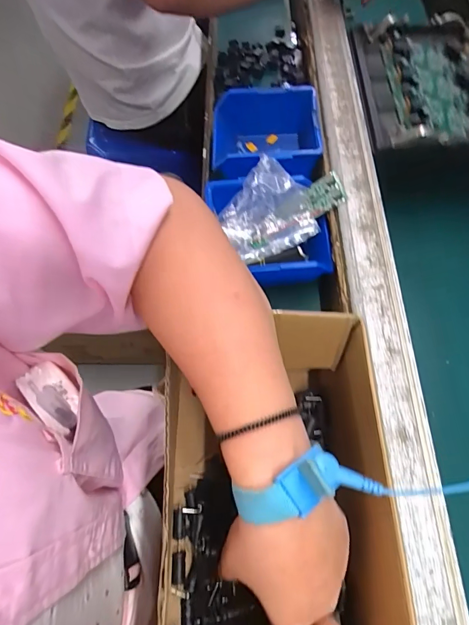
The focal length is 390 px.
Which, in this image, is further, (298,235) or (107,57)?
(107,57)

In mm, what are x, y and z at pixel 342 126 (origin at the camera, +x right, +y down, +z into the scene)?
(129, -222, 453)

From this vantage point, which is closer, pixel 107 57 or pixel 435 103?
pixel 435 103

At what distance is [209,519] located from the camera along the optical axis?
0.316 meters

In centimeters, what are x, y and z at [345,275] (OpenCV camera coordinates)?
(11.1, -3.7, 38.2)

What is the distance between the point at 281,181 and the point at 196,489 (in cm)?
30.8

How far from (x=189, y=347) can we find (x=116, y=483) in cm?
15.1

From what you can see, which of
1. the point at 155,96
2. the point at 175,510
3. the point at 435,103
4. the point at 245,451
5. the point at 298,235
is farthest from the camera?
the point at 155,96

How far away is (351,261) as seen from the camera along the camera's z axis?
1.263 feet

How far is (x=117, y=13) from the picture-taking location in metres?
0.601

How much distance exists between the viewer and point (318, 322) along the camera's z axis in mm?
287

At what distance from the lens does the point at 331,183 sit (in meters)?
0.421

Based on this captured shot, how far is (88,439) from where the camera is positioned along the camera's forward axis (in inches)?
10.21

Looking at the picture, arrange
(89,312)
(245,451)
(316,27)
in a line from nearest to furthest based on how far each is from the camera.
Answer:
(245,451) → (89,312) → (316,27)

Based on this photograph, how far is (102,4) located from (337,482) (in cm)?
71.6

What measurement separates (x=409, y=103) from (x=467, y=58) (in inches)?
5.47

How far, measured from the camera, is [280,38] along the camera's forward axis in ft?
2.011

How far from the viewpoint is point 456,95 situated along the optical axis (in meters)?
0.483

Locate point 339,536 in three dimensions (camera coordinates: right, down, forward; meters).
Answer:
(0.064, 0.136, 0.233)

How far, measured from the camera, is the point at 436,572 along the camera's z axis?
0.883 feet

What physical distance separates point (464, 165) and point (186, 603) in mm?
523

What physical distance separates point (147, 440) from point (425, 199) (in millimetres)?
429

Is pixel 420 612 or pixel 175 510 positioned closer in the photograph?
pixel 420 612
